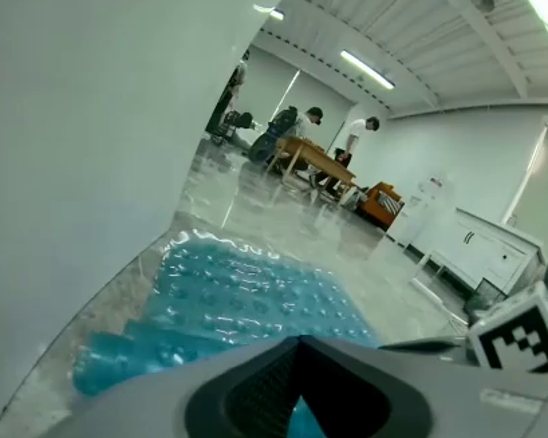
Which lies at the greater depth: point x=103, y=224 or point x=282, y=129? Answer in a sentence.

Out of point x=103, y=224 and point x=282, y=129, the one further from the camera is point x=282, y=129.

Could you estimate how far the blue bath mat at x=248, y=304 is from the camera? Answer in a sentence. Answer "absent" if you can't see it.

The depth of the blue bath mat at x=248, y=304 is 0.28 metres.

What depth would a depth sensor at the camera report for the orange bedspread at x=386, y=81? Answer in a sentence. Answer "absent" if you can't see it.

absent

